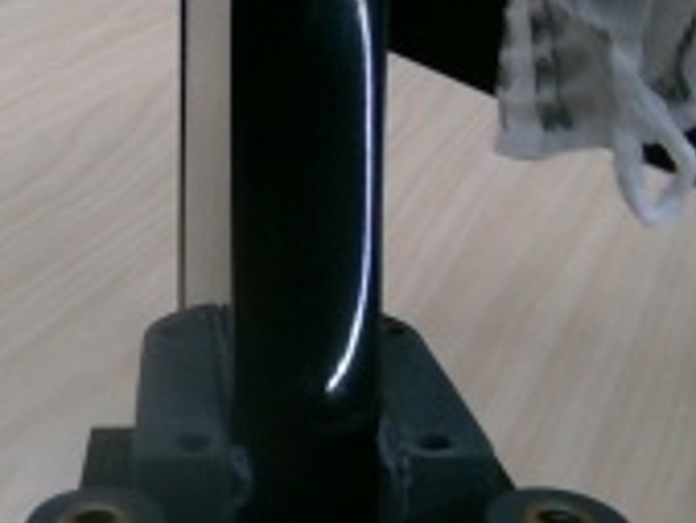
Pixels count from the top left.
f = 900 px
- Nearer to camera: the spot at pixel [80, 438], or the spot at pixel [496, 158]? Answer in JSON.
- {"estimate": "spot at pixel [80, 438]"}
